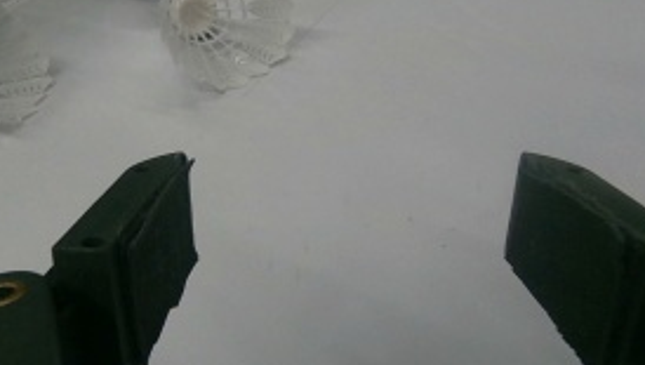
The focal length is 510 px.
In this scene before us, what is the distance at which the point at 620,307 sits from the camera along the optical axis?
74 mm

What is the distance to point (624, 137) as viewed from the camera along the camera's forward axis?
0.599 ft

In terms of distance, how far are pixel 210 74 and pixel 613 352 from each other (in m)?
0.203

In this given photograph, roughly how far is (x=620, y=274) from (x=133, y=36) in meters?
0.291

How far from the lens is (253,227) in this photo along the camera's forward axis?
180mm

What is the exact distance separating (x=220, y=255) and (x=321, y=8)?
168mm

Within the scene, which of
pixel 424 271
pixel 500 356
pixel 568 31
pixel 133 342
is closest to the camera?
pixel 133 342

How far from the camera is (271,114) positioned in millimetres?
224

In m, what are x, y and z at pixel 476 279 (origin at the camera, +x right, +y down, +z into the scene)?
(0.045, 0.029, 0.153)

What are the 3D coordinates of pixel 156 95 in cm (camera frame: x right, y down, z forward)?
(-8.2, -4.3, 24.9)

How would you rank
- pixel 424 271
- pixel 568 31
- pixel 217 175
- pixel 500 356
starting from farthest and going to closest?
pixel 568 31
pixel 217 175
pixel 424 271
pixel 500 356

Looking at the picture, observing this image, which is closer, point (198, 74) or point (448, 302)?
point (448, 302)

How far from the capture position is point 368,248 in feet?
0.544

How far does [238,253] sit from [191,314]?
0.084ft

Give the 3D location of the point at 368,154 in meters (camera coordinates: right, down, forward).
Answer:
(0.017, -0.011, 0.197)

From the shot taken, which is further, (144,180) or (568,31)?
(568,31)

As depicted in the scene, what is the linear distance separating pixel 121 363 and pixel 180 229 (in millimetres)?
28

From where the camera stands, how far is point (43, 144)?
0.237 m

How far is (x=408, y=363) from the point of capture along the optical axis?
0.453 ft

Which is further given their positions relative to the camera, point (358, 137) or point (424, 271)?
point (358, 137)

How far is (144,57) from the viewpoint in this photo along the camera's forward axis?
27.8cm

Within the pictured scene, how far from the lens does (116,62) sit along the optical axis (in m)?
0.281

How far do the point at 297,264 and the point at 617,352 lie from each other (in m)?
0.104
